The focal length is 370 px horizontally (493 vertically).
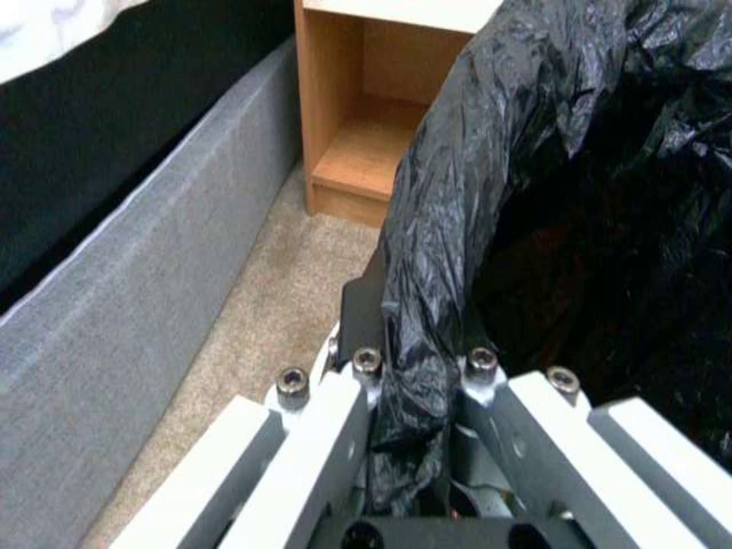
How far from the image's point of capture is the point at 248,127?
0.580 m

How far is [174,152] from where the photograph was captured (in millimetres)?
471

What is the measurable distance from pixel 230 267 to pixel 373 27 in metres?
0.518

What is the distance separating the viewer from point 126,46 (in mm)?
378

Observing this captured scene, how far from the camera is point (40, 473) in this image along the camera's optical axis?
319 millimetres

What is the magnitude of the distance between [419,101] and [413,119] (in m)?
0.070

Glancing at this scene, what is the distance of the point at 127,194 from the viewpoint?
417mm

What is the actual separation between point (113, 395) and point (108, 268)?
0.101 m

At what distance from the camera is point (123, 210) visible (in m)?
0.399

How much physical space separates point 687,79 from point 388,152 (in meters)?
0.593

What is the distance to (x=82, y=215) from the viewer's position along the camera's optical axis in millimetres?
365

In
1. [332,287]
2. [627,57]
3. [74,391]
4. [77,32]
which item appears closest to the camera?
[627,57]

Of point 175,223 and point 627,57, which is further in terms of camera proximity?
point 175,223

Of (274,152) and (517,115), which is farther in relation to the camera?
(274,152)

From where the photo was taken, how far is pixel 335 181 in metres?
0.666

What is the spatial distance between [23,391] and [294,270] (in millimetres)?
374

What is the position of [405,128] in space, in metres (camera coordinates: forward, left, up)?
(0.784, -0.085, 0.227)

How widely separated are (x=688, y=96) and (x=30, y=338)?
448mm

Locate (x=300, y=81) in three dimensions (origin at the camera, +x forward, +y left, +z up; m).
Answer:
(0.589, 0.102, 0.226)

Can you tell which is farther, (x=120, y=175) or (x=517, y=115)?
(x=120, y=175)

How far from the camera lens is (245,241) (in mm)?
612

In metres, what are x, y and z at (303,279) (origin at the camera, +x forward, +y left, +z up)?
(0.616, 0.100, -0.008)

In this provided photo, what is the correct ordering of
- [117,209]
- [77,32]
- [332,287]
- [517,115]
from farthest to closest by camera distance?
[332,287], [117,209], [77,32], [517,115]
